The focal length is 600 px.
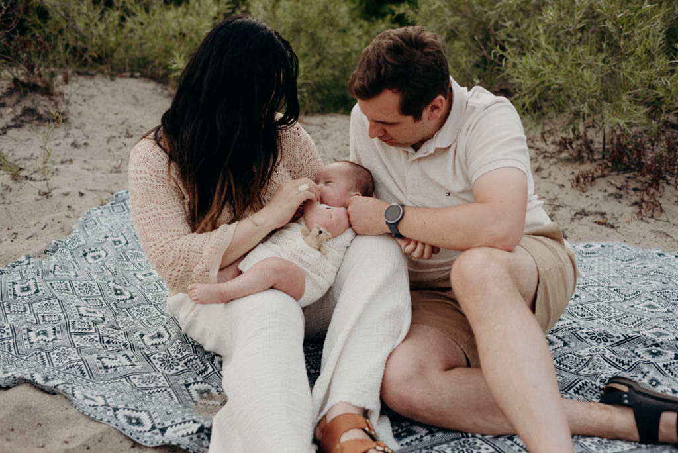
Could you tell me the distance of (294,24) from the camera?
639 centimetres

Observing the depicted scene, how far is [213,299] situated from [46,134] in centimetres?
386

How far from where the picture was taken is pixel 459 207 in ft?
7.65

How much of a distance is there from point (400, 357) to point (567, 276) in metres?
0.83

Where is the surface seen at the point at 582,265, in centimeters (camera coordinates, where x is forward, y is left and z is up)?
(385, -157, -25)

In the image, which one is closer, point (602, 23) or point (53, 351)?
point (53, 351)

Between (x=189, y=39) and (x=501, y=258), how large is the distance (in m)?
5.07

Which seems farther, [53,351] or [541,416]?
[53,351]

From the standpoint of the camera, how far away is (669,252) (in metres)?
4.09

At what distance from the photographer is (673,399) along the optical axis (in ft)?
7.18

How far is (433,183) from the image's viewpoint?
265 cm

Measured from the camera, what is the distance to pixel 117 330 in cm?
301

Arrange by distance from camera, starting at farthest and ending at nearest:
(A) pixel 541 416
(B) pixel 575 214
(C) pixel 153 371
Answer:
(B) pixel 575 214
(C) pixel 153 371
(A) pixel 541 416

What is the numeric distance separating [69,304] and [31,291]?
242 mm

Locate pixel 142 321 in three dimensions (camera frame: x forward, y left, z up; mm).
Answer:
(3127, 1034, -499)

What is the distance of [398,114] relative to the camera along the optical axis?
2469 mm

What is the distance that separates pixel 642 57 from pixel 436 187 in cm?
272

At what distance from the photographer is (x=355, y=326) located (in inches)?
90.7

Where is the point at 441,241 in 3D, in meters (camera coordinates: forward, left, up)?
(2.37, -0.41, -0.06)

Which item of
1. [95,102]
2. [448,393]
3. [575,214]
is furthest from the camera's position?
[95,102]

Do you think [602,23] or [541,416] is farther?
[602,23]

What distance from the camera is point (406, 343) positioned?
2.31 metres

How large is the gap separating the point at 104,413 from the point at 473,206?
5.37ft
